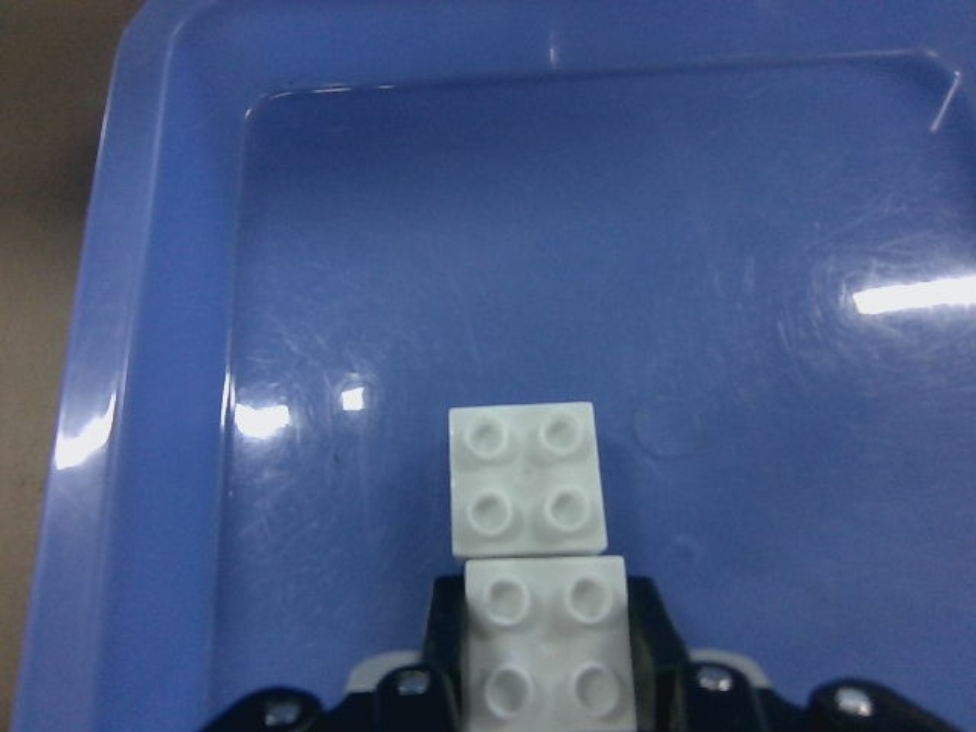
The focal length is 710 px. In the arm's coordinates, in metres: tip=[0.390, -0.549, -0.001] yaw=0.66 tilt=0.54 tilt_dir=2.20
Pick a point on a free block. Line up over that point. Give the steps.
Free block: at (526, 478)
Spot straight below the gripper: (543, 621)
Offset right in the image ≈ -0.004 m
Offset up in the image ≈ 0.027 m
Image right, in the arm's axes = (cos(yaw), sin(yaw)) = (cos(0.66), sin(0.66)) = (0.790, 0.613)
Image up, in the arm's axes = (-sin(yaw), cos(yaw)) = (-0.613, 0.790)
Move = offset right × image right + offset up × image up = -0.004 × (0.790, 0.613) + 0.027 × (-0.613, 0.790) = (-0.020, 0.019) m
Goal = tip + move = (0.390, -0.549) + (-0.020, 0.019) = (0.370, -0.530) m
Length of the move = √((-0.020)² + 0.019²) = 0.028 m
Already lined up (within 0.02 m)? 0.028 ≥ 0.02, so no
